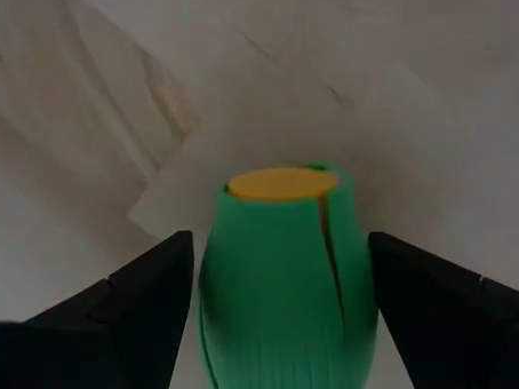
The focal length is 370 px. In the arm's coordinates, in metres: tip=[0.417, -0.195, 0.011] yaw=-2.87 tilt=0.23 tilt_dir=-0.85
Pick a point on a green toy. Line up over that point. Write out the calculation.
Green toy: at (285, 276)
Going straight down, the gripper lands at: (281, 251)
Error right in the image ≈ 0.001 m
Error up in the image ≈ 0.001 m
Image right, in the arm's axes = (cos(yaw), sin(yaw)) = (cos(-2.87), sin(-2.87)) = (-0.963, -0.268)
Image up, in the arm's axes = (-sin(yaw), cos(yaw)) = (0.268, -0.963)
Move = error right × image right + error up × image up = 0.001 × (-0.963, -0.268) + 0.001 × (0.268, -0.963) = (-0.001, -0.001) m
New position = tip + move = (0.417, -0.195) + (-0.001, -0.001) = (0.416, -0.196) m
Distance to move = √((-0.001)² + (-0.001)²) = 0.001 m
Lined up before moving (within 0.02 m)? 0.001 < 0.02, so yes
